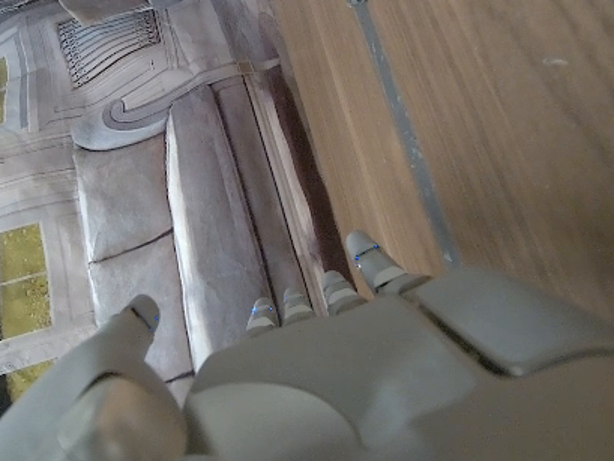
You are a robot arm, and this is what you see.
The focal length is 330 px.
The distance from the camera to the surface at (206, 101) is 20.0 inches.
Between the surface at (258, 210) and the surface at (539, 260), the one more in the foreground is the surface at (539, 260).
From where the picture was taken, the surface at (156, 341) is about 16.6 inches away.
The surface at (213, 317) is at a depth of 16.4 inches.
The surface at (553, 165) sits 5.5 inches from the camera.
